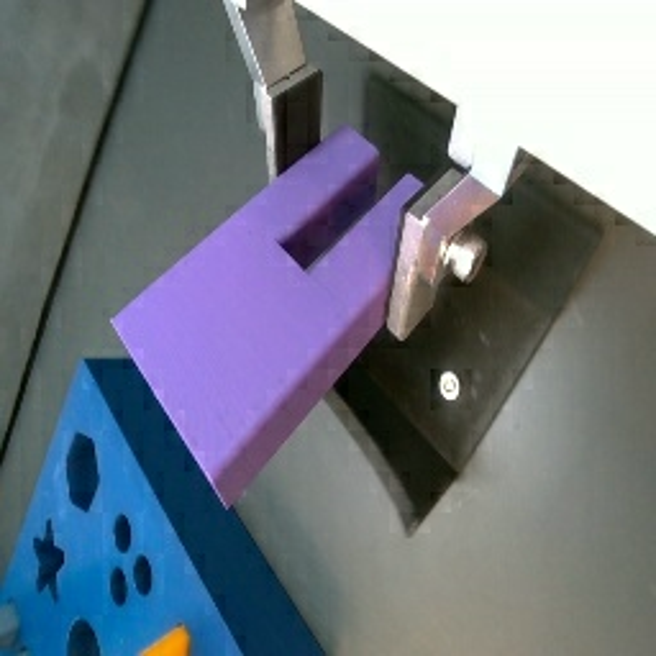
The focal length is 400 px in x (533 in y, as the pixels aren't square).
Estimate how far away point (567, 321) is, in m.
0.183
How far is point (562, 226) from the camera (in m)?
0.156
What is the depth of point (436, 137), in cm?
18.3
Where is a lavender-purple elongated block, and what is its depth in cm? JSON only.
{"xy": [244, 336], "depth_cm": 12.2}
